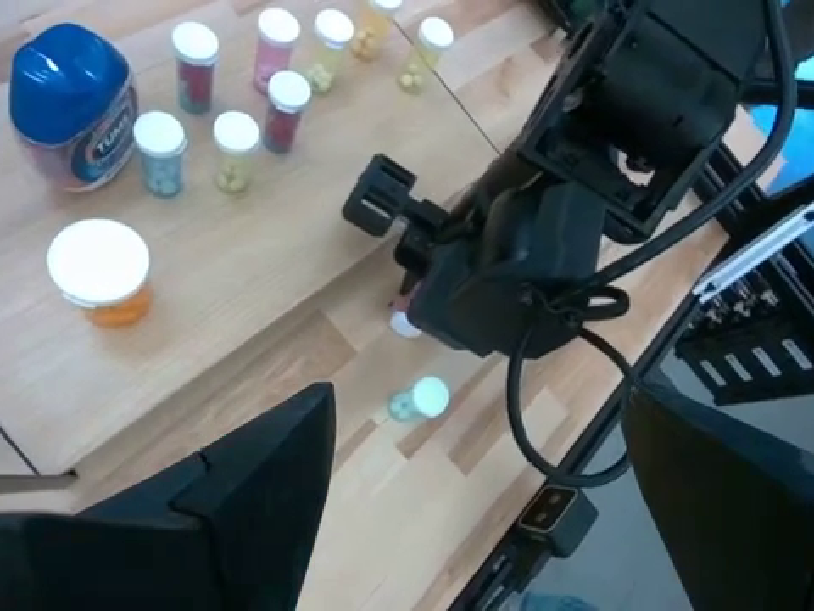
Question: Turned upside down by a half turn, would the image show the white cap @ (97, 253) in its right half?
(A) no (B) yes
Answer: B

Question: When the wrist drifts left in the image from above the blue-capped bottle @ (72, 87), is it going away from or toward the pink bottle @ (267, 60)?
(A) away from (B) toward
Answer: A

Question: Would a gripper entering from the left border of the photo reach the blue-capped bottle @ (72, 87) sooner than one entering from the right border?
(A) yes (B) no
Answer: A

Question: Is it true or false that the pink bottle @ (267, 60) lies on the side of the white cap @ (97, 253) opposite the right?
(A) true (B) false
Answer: B

